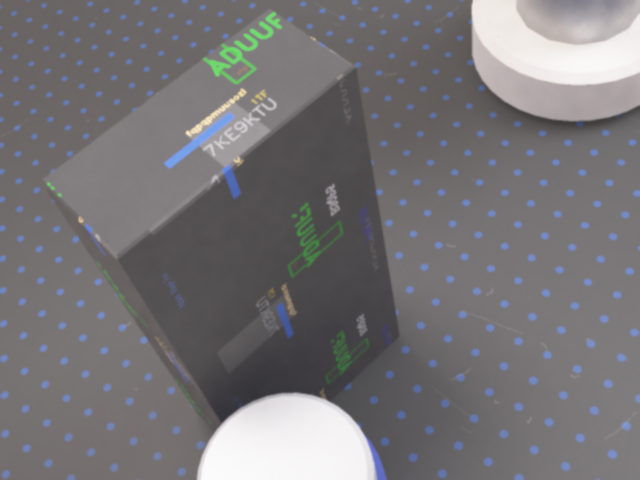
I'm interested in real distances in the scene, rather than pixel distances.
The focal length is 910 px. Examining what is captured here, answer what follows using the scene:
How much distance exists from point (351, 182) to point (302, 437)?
0.085 m

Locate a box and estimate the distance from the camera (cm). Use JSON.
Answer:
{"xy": [243, 222], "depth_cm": 27.4}

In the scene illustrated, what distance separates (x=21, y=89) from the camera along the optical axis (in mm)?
537

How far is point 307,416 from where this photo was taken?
0.298m

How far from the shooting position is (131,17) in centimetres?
55.7

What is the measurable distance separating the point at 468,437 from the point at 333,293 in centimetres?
9.5

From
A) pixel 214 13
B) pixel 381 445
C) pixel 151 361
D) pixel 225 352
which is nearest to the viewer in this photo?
pixel 225 352

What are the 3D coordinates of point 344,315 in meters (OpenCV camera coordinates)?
(0.010, 0.030, 0.360)

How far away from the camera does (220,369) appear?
12.45 inches

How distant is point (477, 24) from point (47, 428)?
288 mm

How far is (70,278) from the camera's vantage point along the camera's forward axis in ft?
1.503

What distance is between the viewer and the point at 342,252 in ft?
1.078

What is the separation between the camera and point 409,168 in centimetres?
46.4

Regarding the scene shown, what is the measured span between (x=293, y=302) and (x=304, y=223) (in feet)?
0.126

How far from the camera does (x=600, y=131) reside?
0.459 meters

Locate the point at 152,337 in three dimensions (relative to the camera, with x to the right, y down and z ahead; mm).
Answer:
(-59, 34, 322)

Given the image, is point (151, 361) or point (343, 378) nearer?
point (343, 378)

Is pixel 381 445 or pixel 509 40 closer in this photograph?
pixel 381 445
